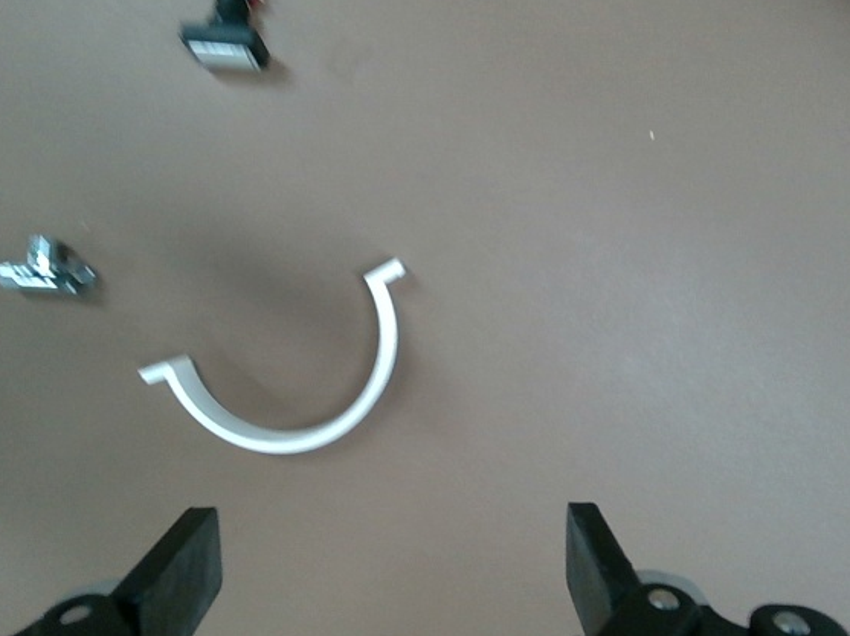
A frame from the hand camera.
The left-right offset of the white curved clip with respect to the end effector is 6.5 in to the left.
